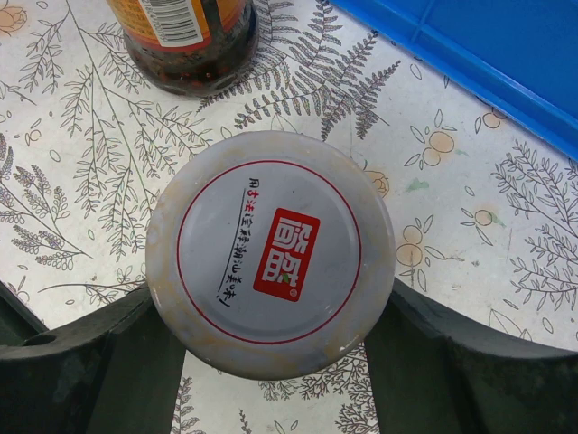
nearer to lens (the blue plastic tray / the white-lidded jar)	the white-lidded jar
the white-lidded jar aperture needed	6.0cm
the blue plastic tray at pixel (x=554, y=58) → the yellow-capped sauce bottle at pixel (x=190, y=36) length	15.1cm
